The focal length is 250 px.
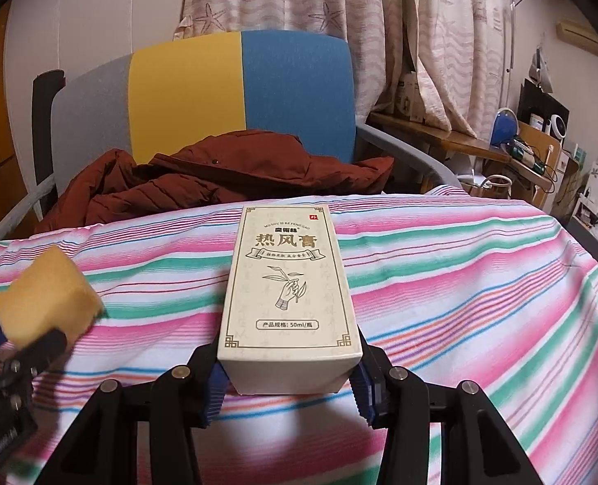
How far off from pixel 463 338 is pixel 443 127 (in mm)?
1025

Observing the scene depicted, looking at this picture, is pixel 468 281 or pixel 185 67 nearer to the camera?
pixel 468 281

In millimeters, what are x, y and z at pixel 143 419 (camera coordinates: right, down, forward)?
(-52, 59, 57)

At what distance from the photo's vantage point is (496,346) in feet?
0.444

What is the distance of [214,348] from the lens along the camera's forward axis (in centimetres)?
8.9

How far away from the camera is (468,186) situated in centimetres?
77.5

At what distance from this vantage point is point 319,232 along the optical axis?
0.419ft

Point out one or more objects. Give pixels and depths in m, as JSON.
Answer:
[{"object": "cream printed cardboard box", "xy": [289, 294], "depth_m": 0.099}, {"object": "striped cloth", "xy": [474, 298], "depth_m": 0.175}]

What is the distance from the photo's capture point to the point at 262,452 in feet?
0.294

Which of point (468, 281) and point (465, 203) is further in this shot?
point (465, 203)

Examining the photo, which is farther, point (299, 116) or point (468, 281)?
point (299, 116)

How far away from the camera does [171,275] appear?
183mm

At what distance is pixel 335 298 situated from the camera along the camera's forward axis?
0.098 meters

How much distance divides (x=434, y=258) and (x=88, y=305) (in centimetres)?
28.3

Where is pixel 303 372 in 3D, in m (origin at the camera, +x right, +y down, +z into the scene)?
(0.002, 0.049, 0.086)

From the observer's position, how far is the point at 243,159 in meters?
0.373

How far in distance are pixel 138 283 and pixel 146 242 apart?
0.059 m

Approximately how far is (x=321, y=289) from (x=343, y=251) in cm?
12.2
